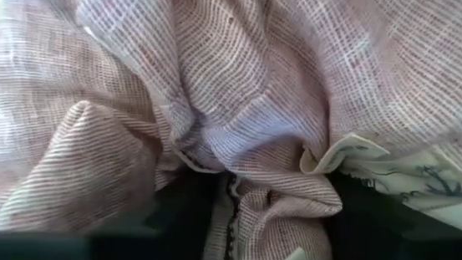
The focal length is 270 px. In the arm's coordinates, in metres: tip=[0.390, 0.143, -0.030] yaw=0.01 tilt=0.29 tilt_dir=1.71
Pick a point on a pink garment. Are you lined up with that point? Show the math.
Pink garment: pixel (263, 193)
Where the gripper would land: (264, 181)
Error right in the image ≈ -0.002 m
Error up in the image ≈ 0.003 m
Image right, in the arm's axes = (cos(yaw), sin(yaw)) = (cos(0.01), sin(0.01)) = (1.000, 0.010)
Image up, in the arm's axes = (-sin(yaw), cos(yaw)) = (-0.010, 1.000)
Move = error right × image right + error up × image up = -0.002 × (1.000, 0.010) + 0.003 × (-0.010, 1.000) = (-0.002, 0.003) m
Target = tip + move = (0.390, 0.143) + (-0.002, 0.003) = (0.388, 0.146) m
Distance to move = √((-0.002)² + 0.003²) = 0.004 m
Lined up (within 0.02 m)? 0.004 < 0.02, so yes
